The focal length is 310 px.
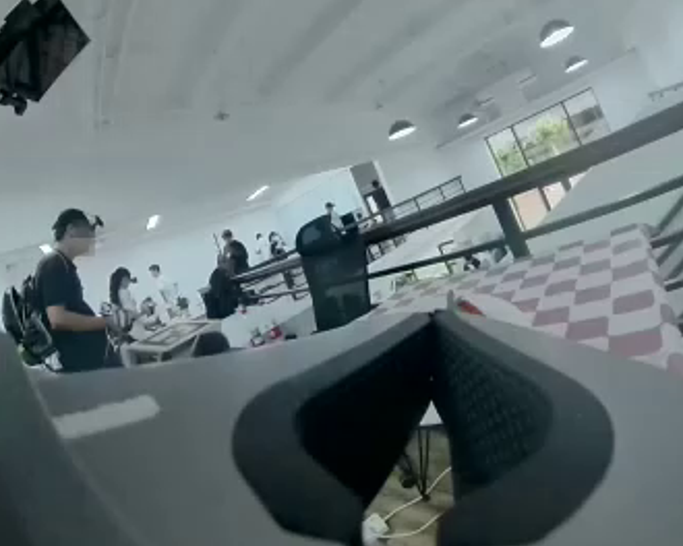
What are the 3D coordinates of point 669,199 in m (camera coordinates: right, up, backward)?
(2.575, 0.390, -1.593)

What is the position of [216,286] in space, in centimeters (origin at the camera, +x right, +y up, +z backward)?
(-132.0, -17.7, -349.1)

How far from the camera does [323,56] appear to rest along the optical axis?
4187 mm

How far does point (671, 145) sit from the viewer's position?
1.420m

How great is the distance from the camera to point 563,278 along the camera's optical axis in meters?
0.741

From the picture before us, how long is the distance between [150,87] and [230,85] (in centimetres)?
120.1

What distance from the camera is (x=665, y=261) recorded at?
1782 mm

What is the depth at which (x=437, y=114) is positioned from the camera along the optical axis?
6173mm

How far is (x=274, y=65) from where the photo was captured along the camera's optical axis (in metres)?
4.142

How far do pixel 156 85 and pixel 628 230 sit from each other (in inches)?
210.16

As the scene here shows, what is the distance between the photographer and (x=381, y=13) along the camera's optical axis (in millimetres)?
3402

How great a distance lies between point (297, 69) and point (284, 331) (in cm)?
426.8

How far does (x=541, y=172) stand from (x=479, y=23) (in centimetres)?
497.2

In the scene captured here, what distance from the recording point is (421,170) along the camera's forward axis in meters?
6.430

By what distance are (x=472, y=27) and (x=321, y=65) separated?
9.028 feet

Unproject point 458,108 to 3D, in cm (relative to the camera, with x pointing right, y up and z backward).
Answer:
(252.8, 364.2, -600.3)

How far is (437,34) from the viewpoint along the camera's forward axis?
13.185 feet
